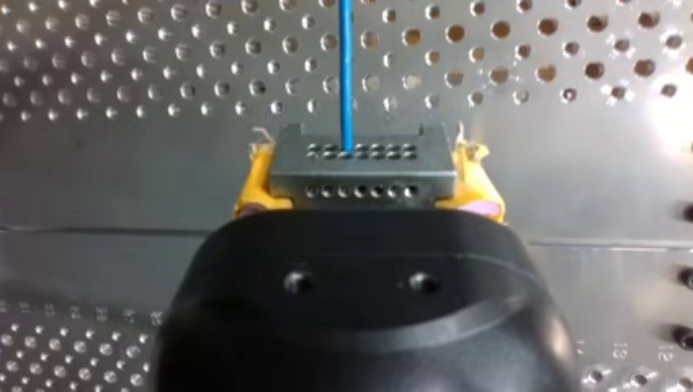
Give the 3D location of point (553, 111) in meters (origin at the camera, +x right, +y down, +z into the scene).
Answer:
(0.095, -0.041, 0.224)

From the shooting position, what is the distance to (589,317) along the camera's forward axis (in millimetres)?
241

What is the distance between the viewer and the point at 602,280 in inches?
9.26

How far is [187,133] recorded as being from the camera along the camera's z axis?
27.0 cm

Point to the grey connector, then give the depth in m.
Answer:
(363, 167), 0.124 m

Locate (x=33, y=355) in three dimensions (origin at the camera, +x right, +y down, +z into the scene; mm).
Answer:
(-213, 105, 335)

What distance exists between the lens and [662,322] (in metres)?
0.233

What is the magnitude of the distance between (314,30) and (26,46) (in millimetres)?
173

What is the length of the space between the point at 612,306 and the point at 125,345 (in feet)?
0.928

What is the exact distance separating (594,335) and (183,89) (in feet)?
0.808

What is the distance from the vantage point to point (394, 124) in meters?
0.243

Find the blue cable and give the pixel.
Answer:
(347, 66)

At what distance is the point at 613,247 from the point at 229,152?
0.651ft

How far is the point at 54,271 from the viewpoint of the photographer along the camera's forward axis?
12.36 inches

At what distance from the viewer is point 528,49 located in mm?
221

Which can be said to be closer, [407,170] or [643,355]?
[407,170]

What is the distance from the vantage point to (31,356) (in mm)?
335

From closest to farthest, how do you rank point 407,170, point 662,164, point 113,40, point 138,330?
point 407,170 < point 662,164 < point 113,40 < point 138,330

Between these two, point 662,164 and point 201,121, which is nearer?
point 662,164
